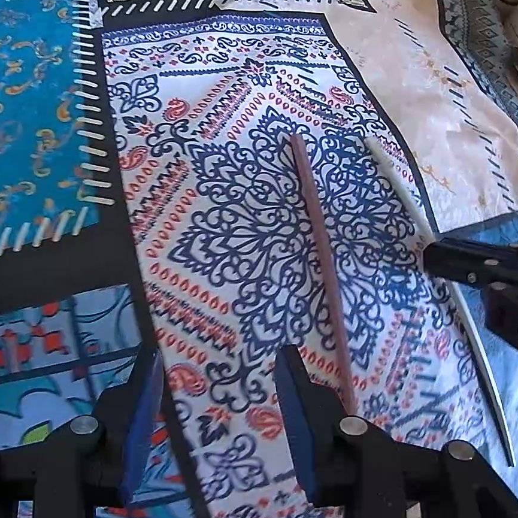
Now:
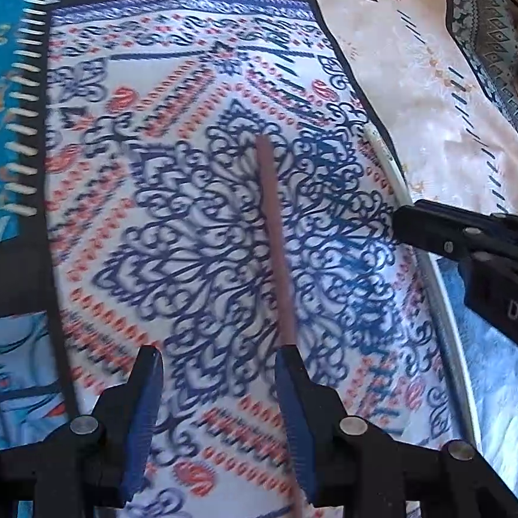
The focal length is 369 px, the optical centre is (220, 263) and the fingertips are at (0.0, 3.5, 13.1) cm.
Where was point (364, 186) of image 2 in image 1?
[382, 171]
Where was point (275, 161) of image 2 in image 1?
[308, 155]
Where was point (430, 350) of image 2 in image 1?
[450, 306]
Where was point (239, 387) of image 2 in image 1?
[296, 339]
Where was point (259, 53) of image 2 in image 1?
[284, 67]
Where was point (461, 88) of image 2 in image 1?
[457, 84]
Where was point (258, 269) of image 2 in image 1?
[304, 241]
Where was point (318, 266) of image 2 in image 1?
[352, 238]
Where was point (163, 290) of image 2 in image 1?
[229, 261]
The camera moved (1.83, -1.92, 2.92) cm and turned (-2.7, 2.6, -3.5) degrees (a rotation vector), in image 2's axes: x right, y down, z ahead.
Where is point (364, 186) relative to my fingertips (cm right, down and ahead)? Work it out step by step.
In image 1: (382, 171)
Lens distortion: too large to triangulate
Estimated depth ≈ 16.7 cm
Right of the camera ≈ 7.0 cm
Down from the camera ≈ -3.8 cm
Offset = (right, down, depth) - fingertips = (7.0, -3.8, 16.7) - (0.0, 3.5, 13.1) = (7.0, -7.3, 3.6) cm
Between the fingers? no
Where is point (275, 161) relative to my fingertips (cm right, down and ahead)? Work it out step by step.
In image 1: (308, 155)
Lens distortion: too large to triangulate
Estimated depth ≈ 16.1 cm
Right of the camera ≈ 2.5 cm
Down from the camera ≈ -4.6 cm
Offset = (right, down, depth) - fingertips = (2.5, -4.6, 16.1) - (0.0, 3.5, 13.1) = (2.5, -8.1, 3.0) cm
Between the fingers? no
